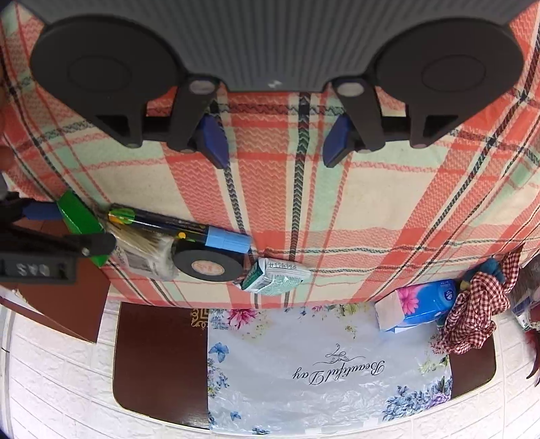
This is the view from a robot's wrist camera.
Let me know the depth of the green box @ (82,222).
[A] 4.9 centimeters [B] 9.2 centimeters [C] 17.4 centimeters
C
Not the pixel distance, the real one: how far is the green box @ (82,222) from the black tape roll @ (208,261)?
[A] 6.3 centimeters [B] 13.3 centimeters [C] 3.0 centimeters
B
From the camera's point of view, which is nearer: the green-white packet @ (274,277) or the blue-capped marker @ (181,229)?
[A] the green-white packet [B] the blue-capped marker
B
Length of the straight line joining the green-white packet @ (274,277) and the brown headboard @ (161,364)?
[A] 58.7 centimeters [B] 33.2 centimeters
B
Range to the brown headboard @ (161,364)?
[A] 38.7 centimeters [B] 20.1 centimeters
A
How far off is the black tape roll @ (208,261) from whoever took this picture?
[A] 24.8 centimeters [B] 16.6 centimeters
A
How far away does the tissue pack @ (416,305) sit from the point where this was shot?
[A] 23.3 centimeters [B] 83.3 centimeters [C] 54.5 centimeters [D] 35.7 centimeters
D
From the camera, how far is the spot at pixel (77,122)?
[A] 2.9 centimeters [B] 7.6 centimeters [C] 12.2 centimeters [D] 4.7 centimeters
C
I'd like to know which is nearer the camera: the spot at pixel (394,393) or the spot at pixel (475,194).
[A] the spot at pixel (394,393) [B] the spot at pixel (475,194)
B
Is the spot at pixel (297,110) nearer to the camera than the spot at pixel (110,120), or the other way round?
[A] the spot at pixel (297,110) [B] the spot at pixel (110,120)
B
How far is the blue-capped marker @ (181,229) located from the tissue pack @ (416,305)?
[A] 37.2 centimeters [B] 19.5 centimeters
A
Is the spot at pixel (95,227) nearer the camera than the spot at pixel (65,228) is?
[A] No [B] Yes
B
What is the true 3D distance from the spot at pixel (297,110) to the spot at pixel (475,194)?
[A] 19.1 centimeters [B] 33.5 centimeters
A
